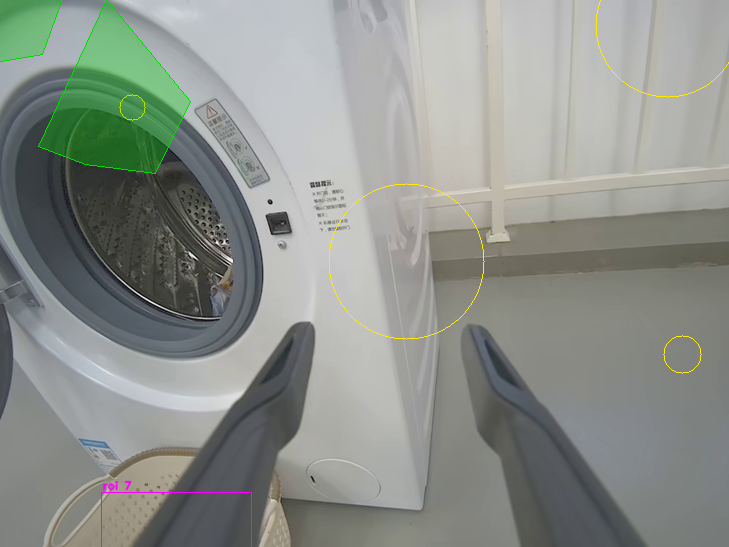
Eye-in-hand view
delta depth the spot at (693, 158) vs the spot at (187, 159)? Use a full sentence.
The additional distance from the camera to the spot at (693, 158), beyond the spot at (187, 159), is 60.6 cm.
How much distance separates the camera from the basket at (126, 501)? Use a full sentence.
From the viewpoint of this photo, the basket at (126, 501) is 55.0 cm away.
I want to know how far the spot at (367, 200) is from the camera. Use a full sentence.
The spot at (367, 200) appears at a camera distance of 32.2 cm.
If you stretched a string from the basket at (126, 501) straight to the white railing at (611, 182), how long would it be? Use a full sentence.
Measured point to point, the basket at (126, 501) and the white railing at (611, 182) are 127.4 cm apart.
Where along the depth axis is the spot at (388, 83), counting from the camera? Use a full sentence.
Looking through the camera, the spot at (388, 83) is about 41.0 cm away.
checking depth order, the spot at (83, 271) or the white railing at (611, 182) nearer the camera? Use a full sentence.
In the depth comparison of the spot at (83, 271) and the white railing at (611, 182), the closer one is the spot at (83, 271).
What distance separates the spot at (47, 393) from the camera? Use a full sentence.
The spot at (47, 393) lies at roughly 56.8 cm from the camera.
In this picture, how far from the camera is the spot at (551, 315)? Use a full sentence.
The estimated depth of the spot at (551, 315) from the camera is 88.0 cm.
